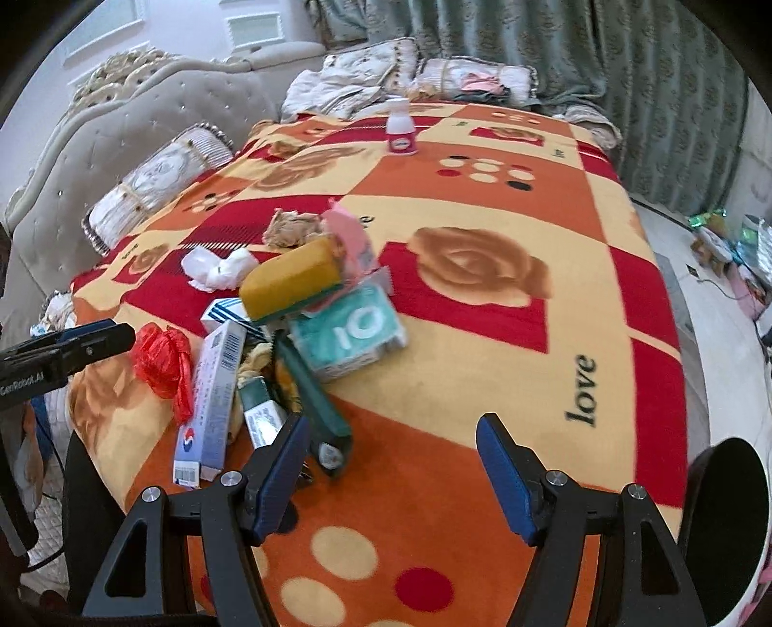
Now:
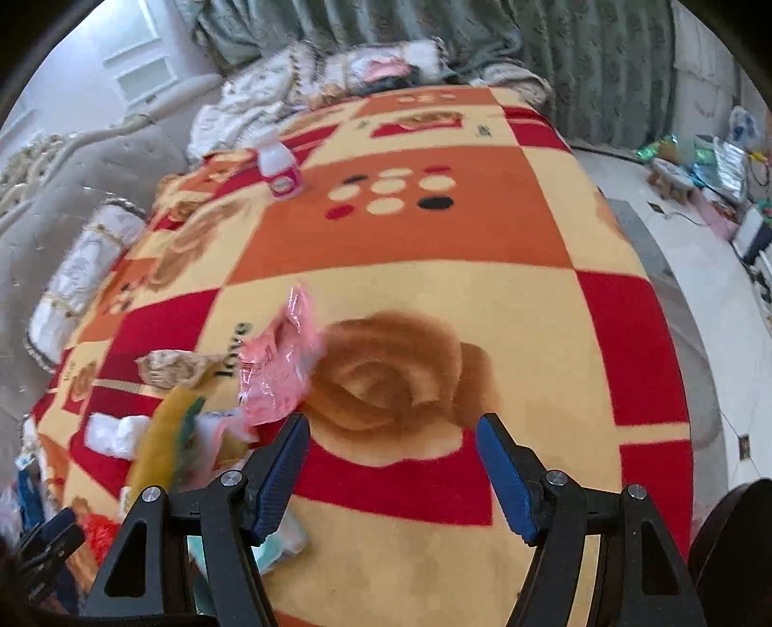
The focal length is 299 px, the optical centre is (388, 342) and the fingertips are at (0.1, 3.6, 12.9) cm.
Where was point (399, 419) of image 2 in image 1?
[486, 282]
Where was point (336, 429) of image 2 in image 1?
[441, 279]
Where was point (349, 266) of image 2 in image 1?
[454, 202]
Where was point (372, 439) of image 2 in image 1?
[467, 289]
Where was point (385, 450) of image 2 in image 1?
[476, 296]
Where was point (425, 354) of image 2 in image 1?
[507, 255]
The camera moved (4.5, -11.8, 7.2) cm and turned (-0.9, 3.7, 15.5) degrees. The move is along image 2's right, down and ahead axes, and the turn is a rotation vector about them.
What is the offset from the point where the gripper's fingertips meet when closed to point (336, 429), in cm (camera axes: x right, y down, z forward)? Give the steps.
Match in image 1: (441, 279)
Lens distortion: small
With the camera's turn undone = (441, 279) rotated by (0.9, -3.7, -15.5) degrees = (402, 265)
Disparity in y = 265 - 429 = -164 px
Pixels from centre = 265 - 342 = -77 px
Depth = (focal length * move down - pixels from centre * move ahead) / disparity = (299 * (-11.8) - (-77) * 7.2) / (-164) = (-3528.2 - (-554.4)) / (-164) = -2973.8 / (-164) = 18.1 cm
Right of the camera: about -3.3 cm
Down from the camera: about 5.5 cm
From the fingertips = (right, down, depth) - fingertips = (-3.3, 5.5, 18.1) - (0.1, 3.6, 12.9) = (-3.4, 1.9, 5.2) cm
Would the fingertips close on that exact spot? no
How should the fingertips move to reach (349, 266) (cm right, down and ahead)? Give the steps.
Match in image 1: (454, 202)
Lens distortion: too large to triangulate
Depth: about 24.5 cm
Right of the camera: about -3.3 cm
Down from the camera: about -6.5 cm
From the fingertips = (right, down, depth) - fingertips = (-3.3, -6.5, 24.5) - (0.1, 3.6, 12.9) = (-3.4, -10.1, 11.6) cm
Would the fingertips close on that exact spot? no
